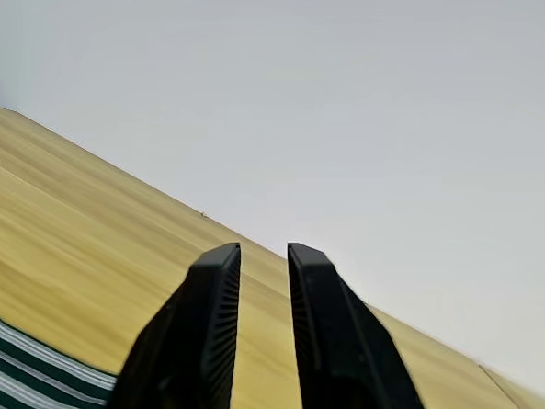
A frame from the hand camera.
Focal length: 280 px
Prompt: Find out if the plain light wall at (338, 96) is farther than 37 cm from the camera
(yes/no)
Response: yes

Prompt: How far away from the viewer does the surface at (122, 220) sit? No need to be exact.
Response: around 55 cm

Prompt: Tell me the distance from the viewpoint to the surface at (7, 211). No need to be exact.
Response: around 39 cm

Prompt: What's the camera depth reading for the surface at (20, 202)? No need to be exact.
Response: around 43 cm

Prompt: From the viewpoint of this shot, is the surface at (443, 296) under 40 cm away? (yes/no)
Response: no

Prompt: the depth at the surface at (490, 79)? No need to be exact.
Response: around 64 cm

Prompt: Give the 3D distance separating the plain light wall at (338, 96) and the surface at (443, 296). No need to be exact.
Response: around 58 cm

